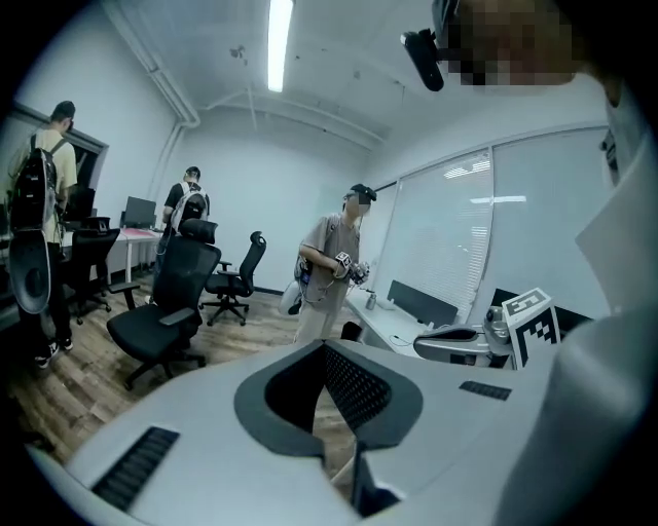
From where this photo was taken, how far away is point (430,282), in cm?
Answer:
Looks like 124.9 cm.
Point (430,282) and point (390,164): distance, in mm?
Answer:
My estimate is 2015 mm.
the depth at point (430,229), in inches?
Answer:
53.6 in or so.
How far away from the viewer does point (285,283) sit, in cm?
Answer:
Looks like 293.8 cm.
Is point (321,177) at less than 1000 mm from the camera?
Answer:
No.
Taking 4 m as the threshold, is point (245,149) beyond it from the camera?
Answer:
No.
